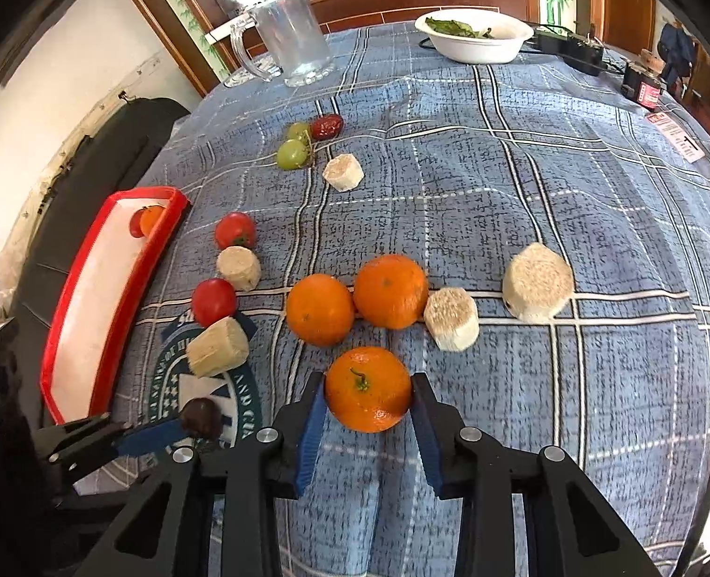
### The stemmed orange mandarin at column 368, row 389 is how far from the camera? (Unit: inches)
About 3.9 inches from the camera.

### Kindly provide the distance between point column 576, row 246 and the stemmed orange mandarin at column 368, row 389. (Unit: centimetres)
Roughly 14.8 centimetres.

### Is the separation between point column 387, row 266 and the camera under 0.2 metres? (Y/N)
Y

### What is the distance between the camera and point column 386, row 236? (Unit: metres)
Maybe 0.172 metres.

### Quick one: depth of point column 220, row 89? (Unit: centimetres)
Roughly 43.2 centimetres from the viewpoint.

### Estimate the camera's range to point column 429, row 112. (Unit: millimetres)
I'd say 220 millimetres.

